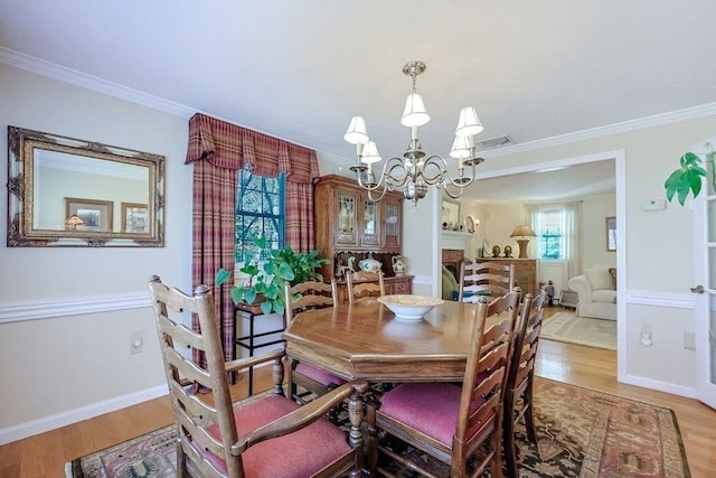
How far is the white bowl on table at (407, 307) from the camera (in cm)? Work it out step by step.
Edge pixels: (378, 301), (444, 301)
True span ≈ 38.6 cm
Span in the image = 444 - 378 = 66 px
Focal length ≈ 330 px
Distance from the camera = focal length × true span / span in the image = 330 × 38.6 / 66 = 193.0 cm
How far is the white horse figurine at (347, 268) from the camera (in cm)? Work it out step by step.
Edge pixels: (341, 254), (341, 279)
True span ≈ 29.3 cm
Span in the image = 279 - 254 = 25 px
Distance from the camera = focal length × true span / span in the image = 330 × 29.3 / 25 = 386.8 cm
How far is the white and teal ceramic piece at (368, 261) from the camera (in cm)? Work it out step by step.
Edge pixels: (358, 263), (382, 263)
True span ≈ 29.5 cm
Span in the image = 382 - 358 = 24 px
Distance from the camera = focal length × true span / span in the image = 330 × 29.5 / 24 = 405.6 cm
